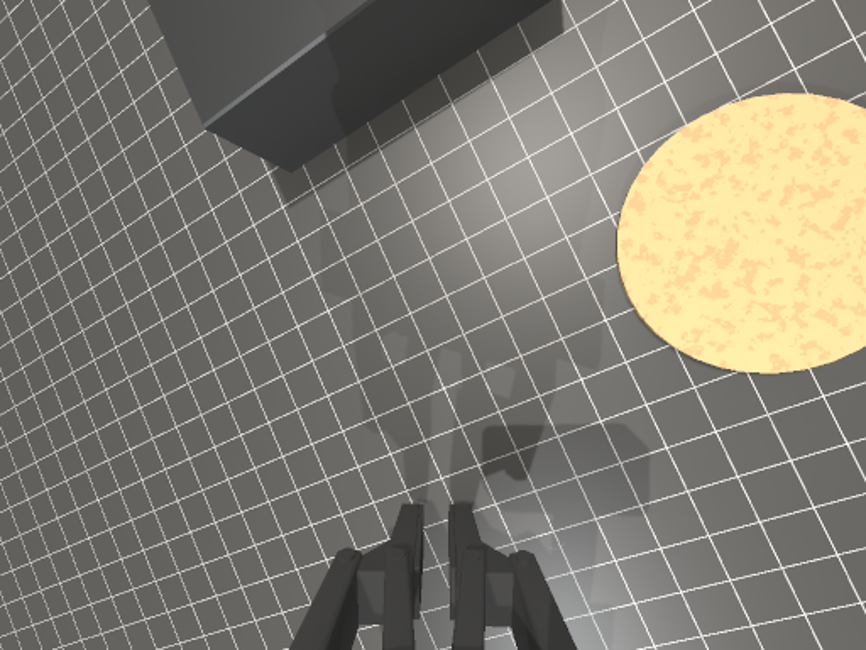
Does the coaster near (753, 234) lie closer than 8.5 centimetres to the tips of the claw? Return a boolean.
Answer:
false
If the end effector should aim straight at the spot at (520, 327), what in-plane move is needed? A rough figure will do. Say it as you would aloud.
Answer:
three centimetres to the right and seven centimetres up
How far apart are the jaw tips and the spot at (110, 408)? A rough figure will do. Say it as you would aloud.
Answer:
seventeen centimetres
